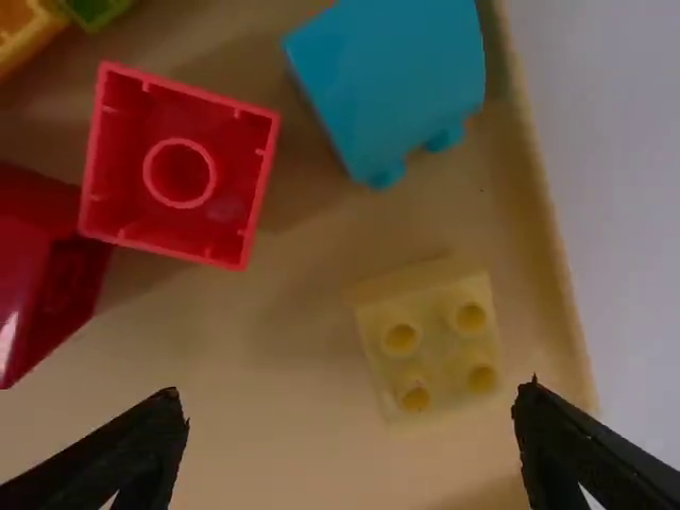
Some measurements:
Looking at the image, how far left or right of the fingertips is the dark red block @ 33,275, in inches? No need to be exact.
Left 2 inches
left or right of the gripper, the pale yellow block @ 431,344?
Right
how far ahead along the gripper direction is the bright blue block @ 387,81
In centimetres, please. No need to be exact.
1 centimetre
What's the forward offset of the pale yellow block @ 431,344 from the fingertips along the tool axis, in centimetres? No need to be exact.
1 centimetre
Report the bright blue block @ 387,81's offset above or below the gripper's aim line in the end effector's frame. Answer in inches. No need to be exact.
Up 3 inches
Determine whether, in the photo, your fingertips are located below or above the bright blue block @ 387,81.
Below
